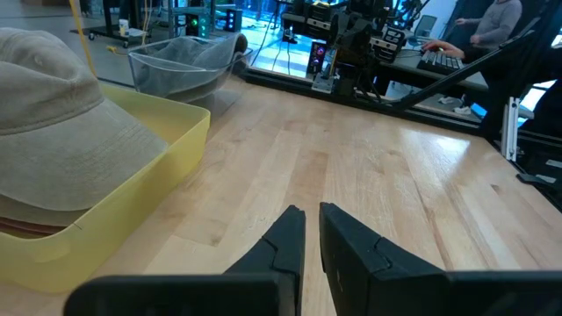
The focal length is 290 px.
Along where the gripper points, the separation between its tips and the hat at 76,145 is 12 centimeters.
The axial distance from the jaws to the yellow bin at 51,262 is 6 centimeters.
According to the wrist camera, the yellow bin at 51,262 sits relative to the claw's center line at 7 centimeters down.
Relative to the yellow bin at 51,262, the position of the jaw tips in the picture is higher.
